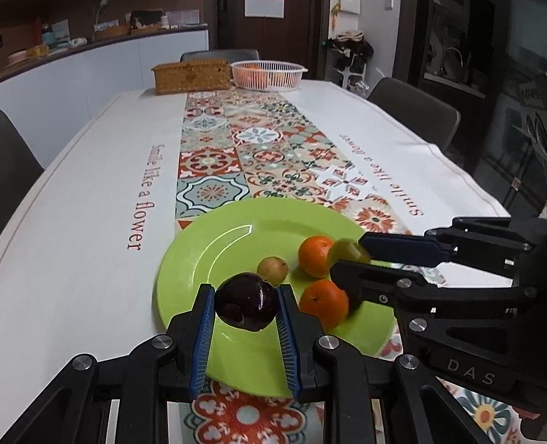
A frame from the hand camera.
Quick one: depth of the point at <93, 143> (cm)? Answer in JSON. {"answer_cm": 47.6}
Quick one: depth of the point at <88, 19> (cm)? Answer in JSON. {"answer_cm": 118.0}
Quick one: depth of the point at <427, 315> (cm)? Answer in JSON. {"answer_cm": 8.9}
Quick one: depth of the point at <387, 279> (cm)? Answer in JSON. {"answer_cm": 11.9}
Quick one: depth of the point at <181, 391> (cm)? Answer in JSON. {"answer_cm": 6.1}
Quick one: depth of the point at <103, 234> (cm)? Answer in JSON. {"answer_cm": 27.9}
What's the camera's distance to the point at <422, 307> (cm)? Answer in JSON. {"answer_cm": 9.3}
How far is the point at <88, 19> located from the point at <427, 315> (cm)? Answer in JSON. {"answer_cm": 231.6}
